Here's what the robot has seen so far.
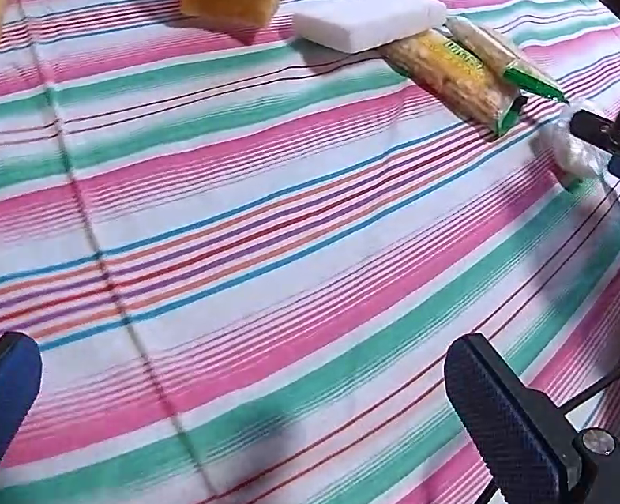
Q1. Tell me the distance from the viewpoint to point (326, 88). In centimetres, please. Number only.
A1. 27.6

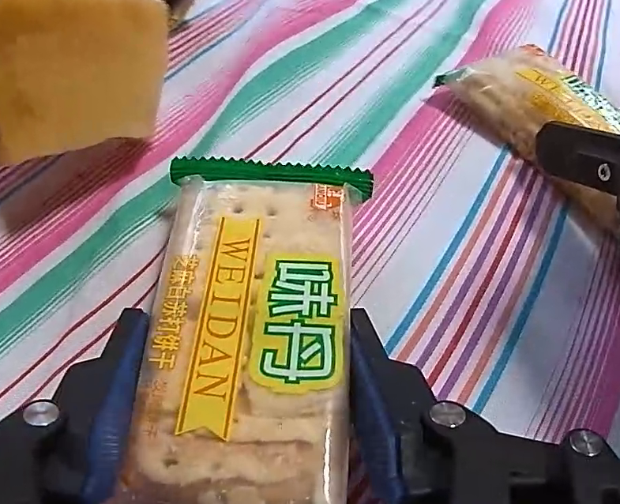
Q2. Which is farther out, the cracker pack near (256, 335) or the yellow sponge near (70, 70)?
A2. yellow sponge

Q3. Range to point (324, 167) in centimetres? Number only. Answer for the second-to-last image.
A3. 24.2

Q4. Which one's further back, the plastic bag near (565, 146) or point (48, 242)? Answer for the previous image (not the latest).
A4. plastic bag near (565, 146)

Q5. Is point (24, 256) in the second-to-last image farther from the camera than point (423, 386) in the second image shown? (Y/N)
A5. Y

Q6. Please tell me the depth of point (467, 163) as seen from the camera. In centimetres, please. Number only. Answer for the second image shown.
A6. 17.1

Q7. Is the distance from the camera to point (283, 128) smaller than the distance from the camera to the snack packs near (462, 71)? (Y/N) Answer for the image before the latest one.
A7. Y

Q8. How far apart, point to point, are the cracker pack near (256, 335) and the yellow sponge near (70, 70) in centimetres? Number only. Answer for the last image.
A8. 10.2

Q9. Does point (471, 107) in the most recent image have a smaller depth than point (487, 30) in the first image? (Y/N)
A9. Y

